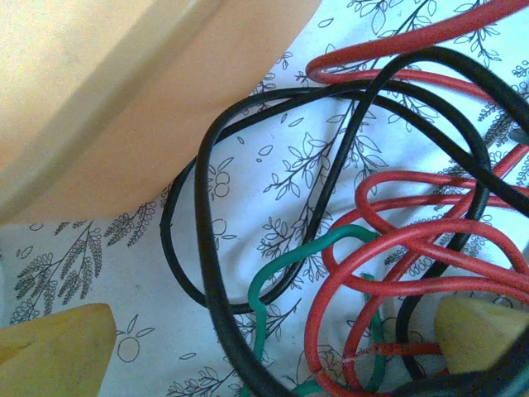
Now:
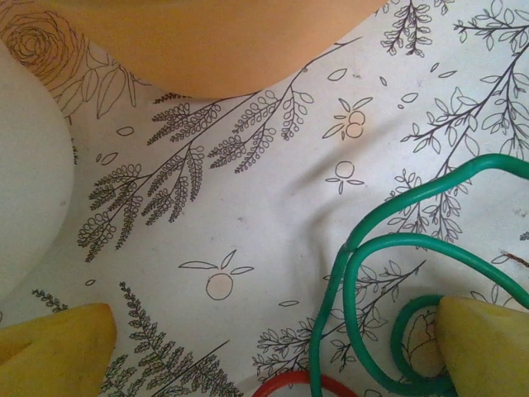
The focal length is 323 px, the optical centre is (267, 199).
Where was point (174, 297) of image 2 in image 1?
hidden
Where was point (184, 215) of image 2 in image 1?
[92, 291]
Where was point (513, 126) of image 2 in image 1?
[363, 159]
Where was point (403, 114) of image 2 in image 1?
[262, 167]
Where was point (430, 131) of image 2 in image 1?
[288, 177]
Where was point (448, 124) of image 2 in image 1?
[303, 168]
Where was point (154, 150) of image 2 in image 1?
[61, 239]
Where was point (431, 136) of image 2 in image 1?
[289, 182]
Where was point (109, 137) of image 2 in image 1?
[24, 234]
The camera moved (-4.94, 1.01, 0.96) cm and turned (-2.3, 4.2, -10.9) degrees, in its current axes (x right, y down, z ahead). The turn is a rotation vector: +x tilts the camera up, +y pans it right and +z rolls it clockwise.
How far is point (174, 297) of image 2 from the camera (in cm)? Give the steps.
Match in image 1: hidden, so can't triangulate
Estimated depth ~ 9.8 cm
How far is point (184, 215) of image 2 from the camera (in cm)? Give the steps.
Match in image 1: (92, 291)
Lens distortion: small
With the camera's turn undone = (92, 291) rotated by (2.3, -4.2, 10.9) degrees = (48, 243)
Disparity in x = 48 - 184 = -136 px
Pixels from centre = 48 - 267 = -219 px
Depth = (focal length * move right - pixels from centre * move ahead) / disparity = (323 * (-4.94) - (-219) * 0.96) / (-136) = (-1595.62 - (-210.24)) / (-136) = -1385.38 / (-136) = 10.2 cm
